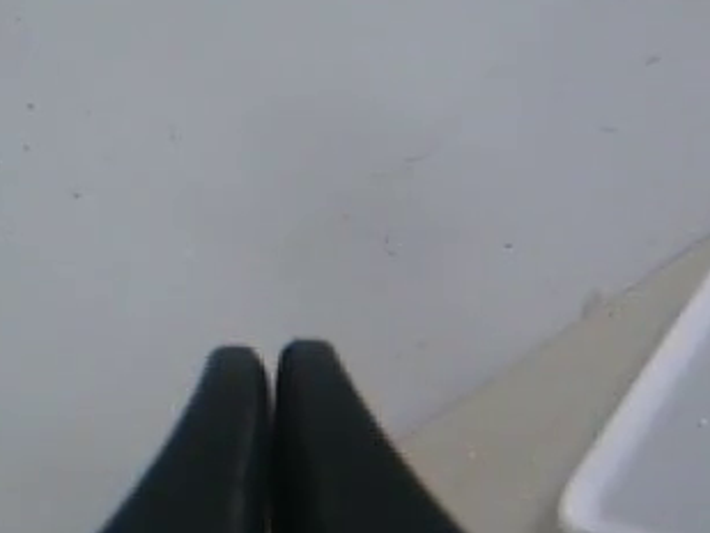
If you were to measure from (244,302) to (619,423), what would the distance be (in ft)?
0.909

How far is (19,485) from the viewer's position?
2.971ft

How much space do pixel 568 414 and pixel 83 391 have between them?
1.198 ft

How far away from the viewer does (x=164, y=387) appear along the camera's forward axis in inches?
32.66

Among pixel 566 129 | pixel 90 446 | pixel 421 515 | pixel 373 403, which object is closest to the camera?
pixel 421 515

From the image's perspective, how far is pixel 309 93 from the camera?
0.690m

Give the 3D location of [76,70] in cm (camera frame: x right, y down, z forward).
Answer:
(-17.9, -12.5, 71.0)

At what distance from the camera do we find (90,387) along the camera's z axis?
2.763 ft

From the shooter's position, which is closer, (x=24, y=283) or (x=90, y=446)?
(x=24, y=283)

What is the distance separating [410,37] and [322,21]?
2.08 inches

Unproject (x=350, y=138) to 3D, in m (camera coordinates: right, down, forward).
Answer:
(-0.003, -0.079, 0.702)

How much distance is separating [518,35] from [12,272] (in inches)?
15.56

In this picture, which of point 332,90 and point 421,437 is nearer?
point 332,90

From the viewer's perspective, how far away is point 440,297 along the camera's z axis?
750 millimetres

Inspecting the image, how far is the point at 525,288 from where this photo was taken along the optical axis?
28.98 inches

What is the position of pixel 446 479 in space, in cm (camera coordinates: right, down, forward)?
(5.5, 12.8, 72.3)

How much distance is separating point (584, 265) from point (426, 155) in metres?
0.120

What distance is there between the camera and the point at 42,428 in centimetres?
87.2

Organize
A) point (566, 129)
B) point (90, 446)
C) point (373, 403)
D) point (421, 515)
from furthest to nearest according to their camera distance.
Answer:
point (90, 446) → point (373, 403) → point (566, 129) → point (421, 515)

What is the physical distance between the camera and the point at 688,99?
0.654 meters

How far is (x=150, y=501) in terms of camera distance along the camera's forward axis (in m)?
0.086

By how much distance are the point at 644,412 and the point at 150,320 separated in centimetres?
35.1

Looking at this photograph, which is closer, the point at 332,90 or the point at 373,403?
the point at 332,90
